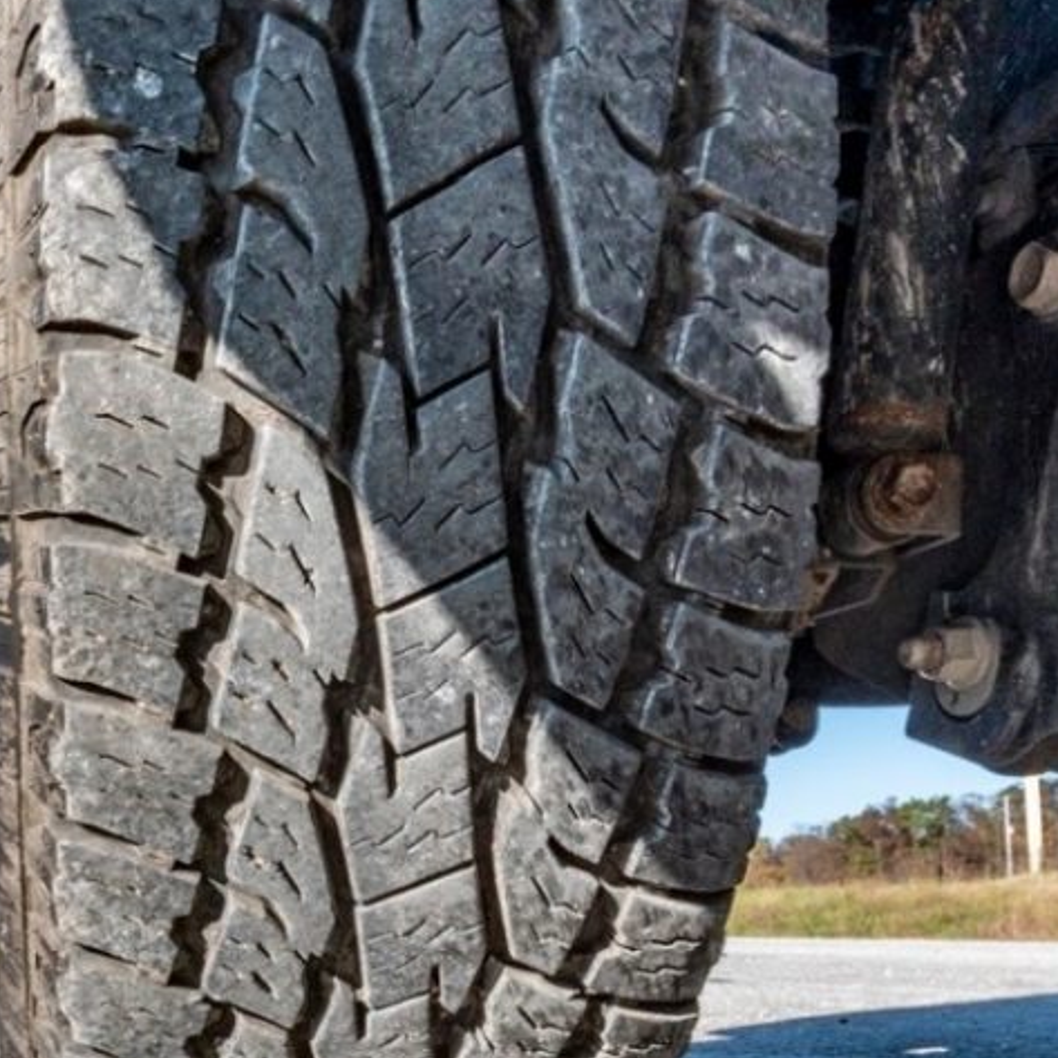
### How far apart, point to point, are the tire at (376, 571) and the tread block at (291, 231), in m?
0.110 m

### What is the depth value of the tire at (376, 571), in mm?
513 mm

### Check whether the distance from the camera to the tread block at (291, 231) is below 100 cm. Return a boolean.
True

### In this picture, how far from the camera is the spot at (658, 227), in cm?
51.7 cm

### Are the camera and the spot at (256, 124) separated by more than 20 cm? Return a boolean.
True

